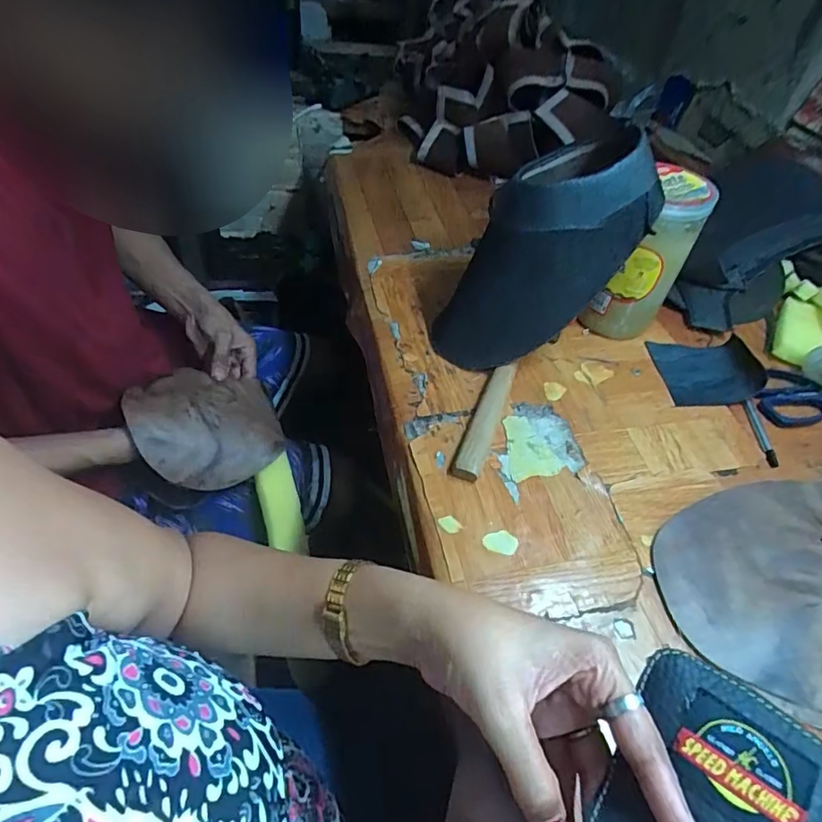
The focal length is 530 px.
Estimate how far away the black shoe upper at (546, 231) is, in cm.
54.4
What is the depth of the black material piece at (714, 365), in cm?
58.5
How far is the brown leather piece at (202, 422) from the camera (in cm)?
65.1
